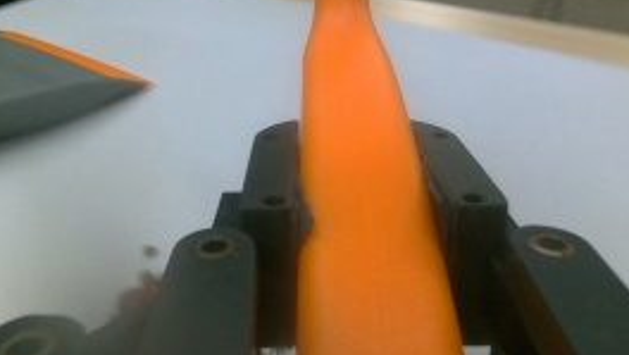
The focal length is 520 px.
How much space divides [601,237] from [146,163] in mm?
205

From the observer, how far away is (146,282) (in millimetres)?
197

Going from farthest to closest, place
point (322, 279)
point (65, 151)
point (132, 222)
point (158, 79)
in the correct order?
point (158, 79)
point (65, 151)
point (132, 222)
point (322, 279)

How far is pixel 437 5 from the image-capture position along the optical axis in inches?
17.98

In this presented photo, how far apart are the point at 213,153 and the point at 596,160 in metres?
0.183

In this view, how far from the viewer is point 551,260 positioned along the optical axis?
0.067 meters

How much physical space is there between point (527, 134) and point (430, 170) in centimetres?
19.1

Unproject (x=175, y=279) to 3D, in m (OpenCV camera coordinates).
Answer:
(-0.017, 0.013, 0.066)

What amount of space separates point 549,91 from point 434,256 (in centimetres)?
24.7

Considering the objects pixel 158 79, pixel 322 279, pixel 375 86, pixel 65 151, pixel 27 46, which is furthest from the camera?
pixel 27 46

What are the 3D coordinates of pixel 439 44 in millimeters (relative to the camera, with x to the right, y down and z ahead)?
(85, -91, 346)

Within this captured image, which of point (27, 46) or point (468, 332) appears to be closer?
point (468, 332)

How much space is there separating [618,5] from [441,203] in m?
1.414

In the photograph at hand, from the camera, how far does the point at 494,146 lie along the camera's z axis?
0.830ft

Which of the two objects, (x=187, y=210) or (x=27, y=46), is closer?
(x=187, y=210)

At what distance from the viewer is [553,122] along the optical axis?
0.266 metres

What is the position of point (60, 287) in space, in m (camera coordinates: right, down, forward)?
(-0.096, 0.041, 0.198)

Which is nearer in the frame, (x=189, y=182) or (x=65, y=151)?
(x=189, y=182)

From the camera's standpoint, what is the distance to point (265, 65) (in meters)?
0.337

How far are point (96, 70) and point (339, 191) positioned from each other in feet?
0.998

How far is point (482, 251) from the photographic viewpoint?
7.9 cm

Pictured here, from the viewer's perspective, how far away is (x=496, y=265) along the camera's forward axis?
7.7 centimetres

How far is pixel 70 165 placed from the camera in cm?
26.0
